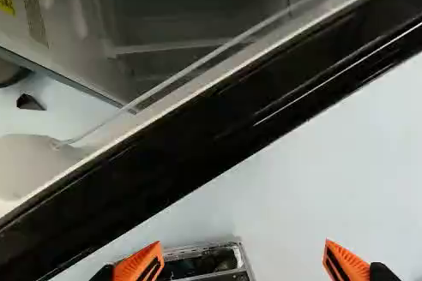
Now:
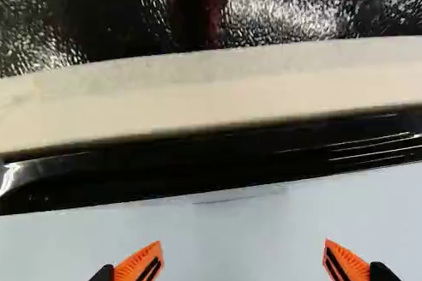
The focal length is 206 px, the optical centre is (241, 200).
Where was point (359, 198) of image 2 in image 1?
[336, 130]
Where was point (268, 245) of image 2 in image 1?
[238, 177]
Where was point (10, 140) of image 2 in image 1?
out of view
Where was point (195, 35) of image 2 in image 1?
out of view
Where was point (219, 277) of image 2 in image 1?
[187, 209]
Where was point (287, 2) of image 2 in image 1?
out of view
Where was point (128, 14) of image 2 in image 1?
out of view
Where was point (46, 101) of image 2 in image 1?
out of view
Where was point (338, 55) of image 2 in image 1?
out of view
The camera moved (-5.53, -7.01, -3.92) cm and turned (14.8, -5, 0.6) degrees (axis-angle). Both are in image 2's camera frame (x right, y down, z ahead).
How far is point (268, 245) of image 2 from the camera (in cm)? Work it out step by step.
Same point in image 1: (238, 177)
Lens distortion: small
Corrected for the turn = (238, 177) rotated by (-14.8, 5, -0.6) degrees = (256, 231)
Disparity in y = 231 − 245 = -14 px
Pixels from centre = 231 − 200 = 31 px
Depth = (focal length × move down − pixels from centre × move ahead) ÷ disparity = (206 × (-7.01) − 31 × (-3.92)) ÷ (-14) = (-1444.06 − (-121.52)) ÷ (-14) = -1322.54 ÷ (-14) = 94.5 cm
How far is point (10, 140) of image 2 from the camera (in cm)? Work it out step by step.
Same point in image 1: out of view, so can't triangulate
Estimated depth ≈ 13.3 cm
